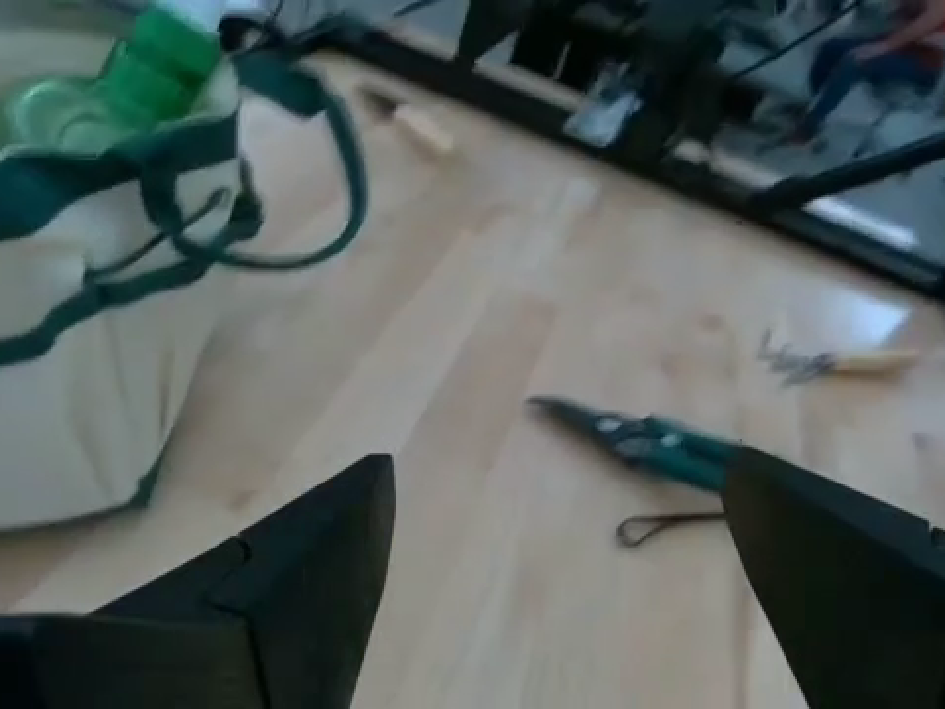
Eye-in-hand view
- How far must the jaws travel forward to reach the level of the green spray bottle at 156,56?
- 6.9 inches more.
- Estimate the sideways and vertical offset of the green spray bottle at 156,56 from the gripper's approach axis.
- It's 5.6 inches to the left and 3.3 inches up in the gripper's frame.
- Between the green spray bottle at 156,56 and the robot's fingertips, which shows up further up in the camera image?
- In the camera image, the green spray bottle at 156,56 appears further up.
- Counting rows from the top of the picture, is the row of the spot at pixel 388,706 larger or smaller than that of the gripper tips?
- The row number is larger for the spot at pixel 388,706.
